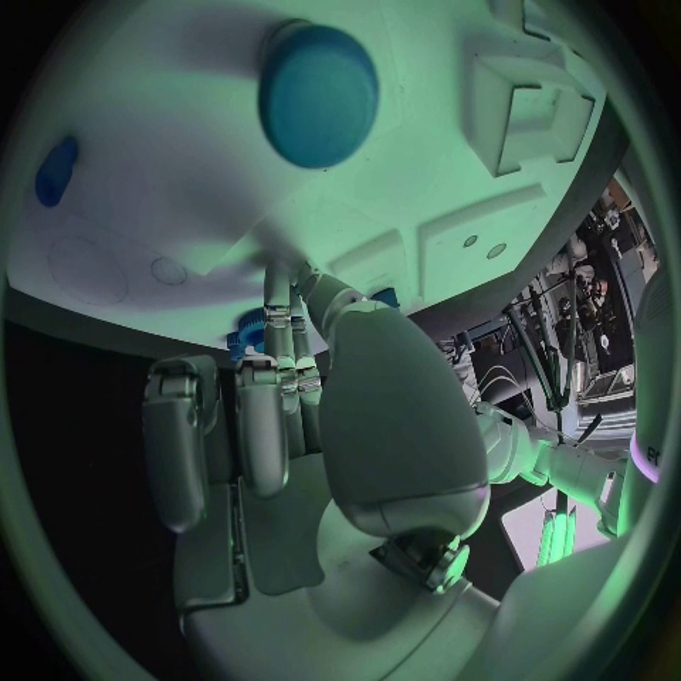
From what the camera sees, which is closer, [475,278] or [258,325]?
[258,325]

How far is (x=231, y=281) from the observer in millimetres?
116

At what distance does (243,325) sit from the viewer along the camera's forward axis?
157mm

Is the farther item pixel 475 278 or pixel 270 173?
pixel 475 278

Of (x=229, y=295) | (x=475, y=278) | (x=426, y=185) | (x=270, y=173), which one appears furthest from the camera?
(x=475, y=278)

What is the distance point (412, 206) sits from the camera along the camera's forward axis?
0.097 metres

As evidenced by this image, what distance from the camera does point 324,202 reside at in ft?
0.282

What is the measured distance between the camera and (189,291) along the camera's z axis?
10.8 centimetres

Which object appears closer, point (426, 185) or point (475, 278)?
point (426, 185)

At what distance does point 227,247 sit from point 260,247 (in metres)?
0.025

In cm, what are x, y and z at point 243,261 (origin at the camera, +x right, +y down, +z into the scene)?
(-5.6, -3.8, 10.5)

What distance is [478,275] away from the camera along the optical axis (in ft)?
0.619

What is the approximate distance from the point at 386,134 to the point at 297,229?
0.195ft

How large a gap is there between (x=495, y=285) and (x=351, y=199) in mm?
311

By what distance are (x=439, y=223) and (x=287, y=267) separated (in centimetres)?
10.6

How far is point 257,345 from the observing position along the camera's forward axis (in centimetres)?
16.8

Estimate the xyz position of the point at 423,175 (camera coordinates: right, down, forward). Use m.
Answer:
(0.046, -0.069, 0.079)

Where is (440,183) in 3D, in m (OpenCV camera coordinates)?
(0.060, -0.071, 0.085)

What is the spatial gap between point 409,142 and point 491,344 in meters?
1.539

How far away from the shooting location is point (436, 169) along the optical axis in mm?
77

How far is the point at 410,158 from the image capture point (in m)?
0.071

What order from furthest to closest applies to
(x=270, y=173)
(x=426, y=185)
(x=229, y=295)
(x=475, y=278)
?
1. (x=475, y=278)
2. (x=229, y=295)
3. (x=426, y=185)
4. (x=270, y=173)

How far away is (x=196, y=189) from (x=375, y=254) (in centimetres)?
10.5
